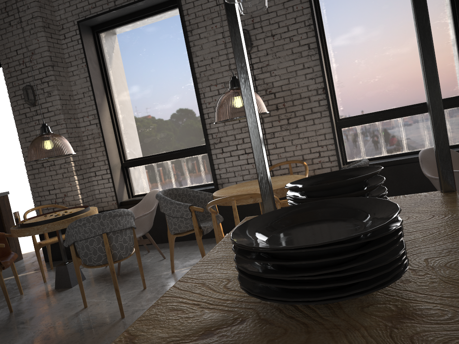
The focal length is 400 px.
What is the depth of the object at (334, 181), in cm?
105.8
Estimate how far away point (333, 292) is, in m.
0.721
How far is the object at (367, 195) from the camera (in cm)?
106.3
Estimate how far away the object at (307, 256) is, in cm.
73.6
